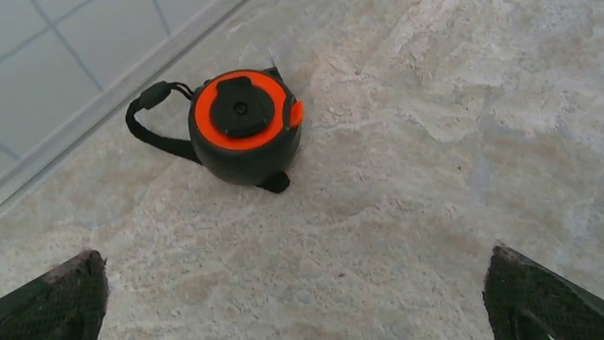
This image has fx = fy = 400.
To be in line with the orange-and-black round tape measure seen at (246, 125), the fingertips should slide 22 millimeters left.
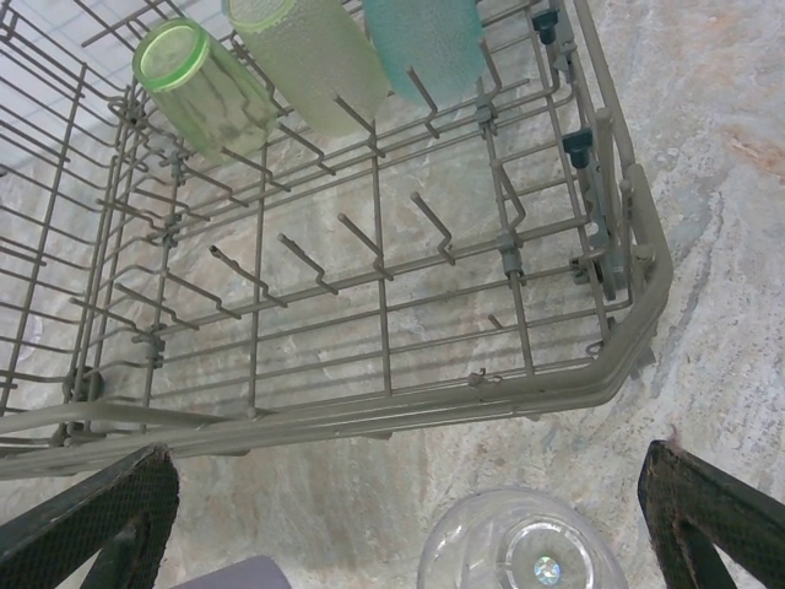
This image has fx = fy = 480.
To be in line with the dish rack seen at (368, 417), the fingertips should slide 13 millimeters left.
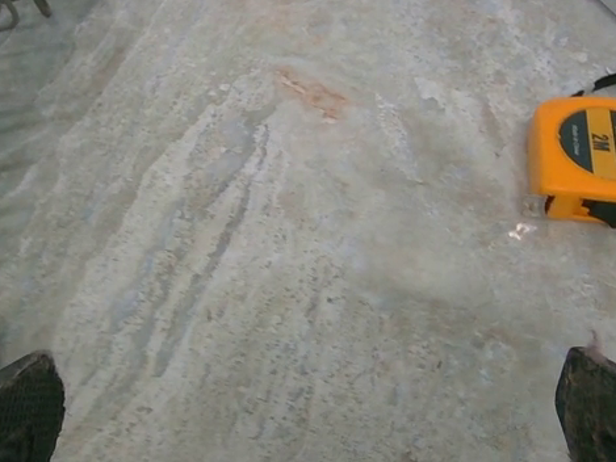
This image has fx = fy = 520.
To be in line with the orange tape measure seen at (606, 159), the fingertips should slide 122 millimeters right.
